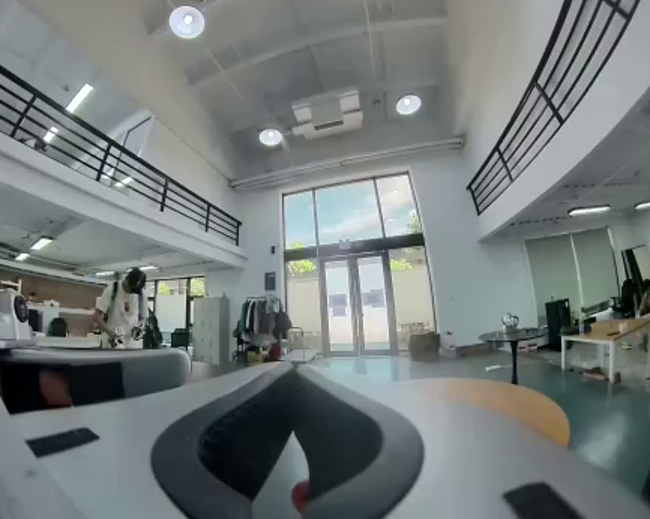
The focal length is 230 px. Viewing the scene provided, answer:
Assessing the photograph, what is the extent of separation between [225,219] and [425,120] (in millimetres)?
5111

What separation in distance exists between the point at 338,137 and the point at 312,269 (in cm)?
308.9

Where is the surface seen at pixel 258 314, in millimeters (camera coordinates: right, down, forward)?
(-1308, 1110, 4349)

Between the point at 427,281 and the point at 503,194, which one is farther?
the point at 427,281

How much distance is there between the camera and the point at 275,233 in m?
4.980

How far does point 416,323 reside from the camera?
4320mm

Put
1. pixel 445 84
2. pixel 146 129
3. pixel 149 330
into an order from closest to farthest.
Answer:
1. pixel 146 129
2. pixel 445 84
3. pixel 149 330

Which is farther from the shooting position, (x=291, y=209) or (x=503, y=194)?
(x=291, y=209)

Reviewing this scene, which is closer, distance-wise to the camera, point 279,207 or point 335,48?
point 335,48

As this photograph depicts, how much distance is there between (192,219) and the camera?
363.4 centimetres

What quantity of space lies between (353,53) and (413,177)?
2.720 m

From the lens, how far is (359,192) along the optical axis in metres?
5.025

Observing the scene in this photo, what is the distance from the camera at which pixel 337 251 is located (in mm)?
4878

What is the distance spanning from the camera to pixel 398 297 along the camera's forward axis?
14.708ft

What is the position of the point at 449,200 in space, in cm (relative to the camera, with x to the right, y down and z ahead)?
(258.2, -119.2, 434.9)

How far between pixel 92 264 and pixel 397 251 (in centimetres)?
708.8

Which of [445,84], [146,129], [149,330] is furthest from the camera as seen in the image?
[149,330]

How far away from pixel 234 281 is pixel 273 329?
1482mm

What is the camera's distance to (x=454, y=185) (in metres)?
4.365

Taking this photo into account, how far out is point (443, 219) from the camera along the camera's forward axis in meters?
4.325

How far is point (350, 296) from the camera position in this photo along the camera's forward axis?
4.702m

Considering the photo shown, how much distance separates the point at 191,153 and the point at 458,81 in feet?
17.493

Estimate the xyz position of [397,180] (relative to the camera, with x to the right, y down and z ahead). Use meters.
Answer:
(1.646, -1.757, 4.886)
